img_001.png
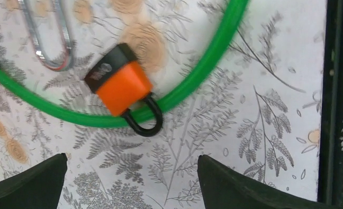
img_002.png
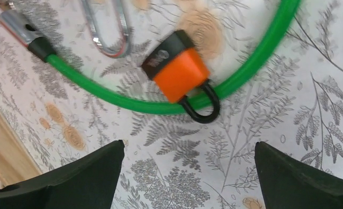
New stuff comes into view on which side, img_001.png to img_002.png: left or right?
left

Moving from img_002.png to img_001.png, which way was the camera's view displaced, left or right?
right

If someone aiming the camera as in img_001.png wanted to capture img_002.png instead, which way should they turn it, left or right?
left

